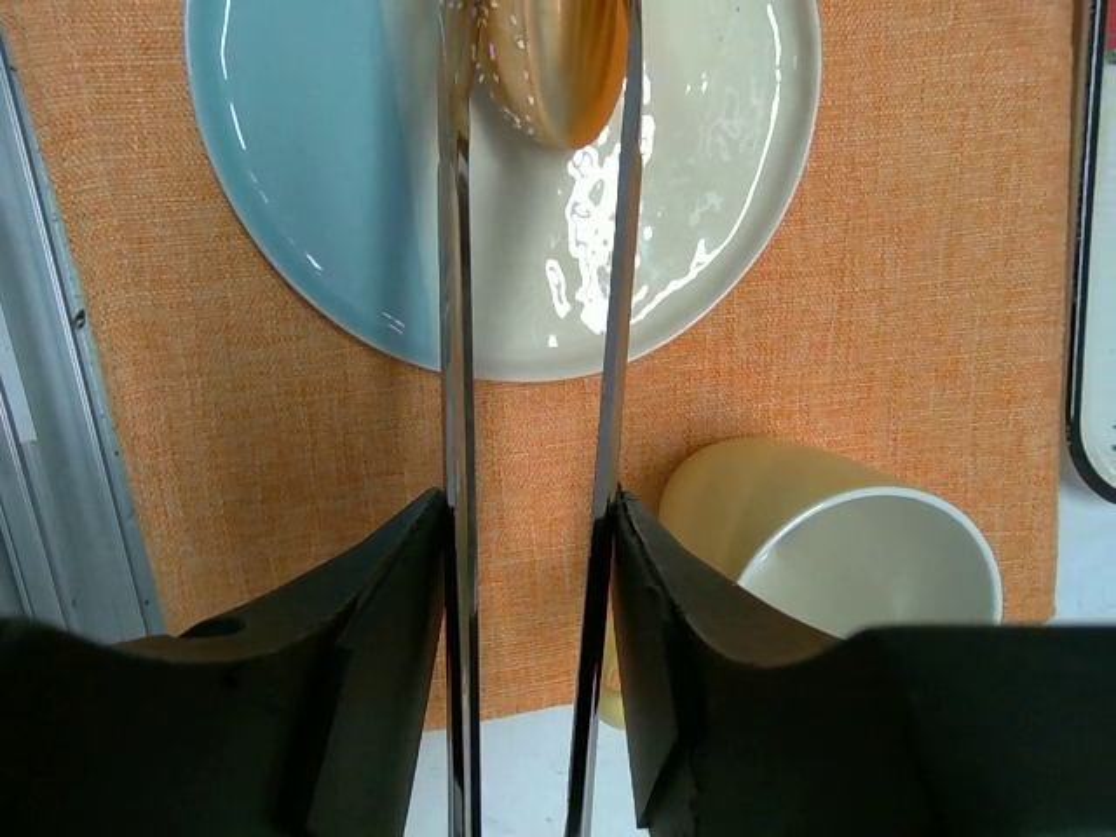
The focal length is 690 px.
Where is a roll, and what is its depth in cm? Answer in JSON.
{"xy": [550, 61], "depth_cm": 19.0}
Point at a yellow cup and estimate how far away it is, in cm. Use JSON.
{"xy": [837, 523], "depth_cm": 23.0}
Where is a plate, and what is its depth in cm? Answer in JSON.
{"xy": [297, 140], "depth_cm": 22.3}
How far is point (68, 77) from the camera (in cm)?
21.4
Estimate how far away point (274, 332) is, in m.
0.240
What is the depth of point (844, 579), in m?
0.228
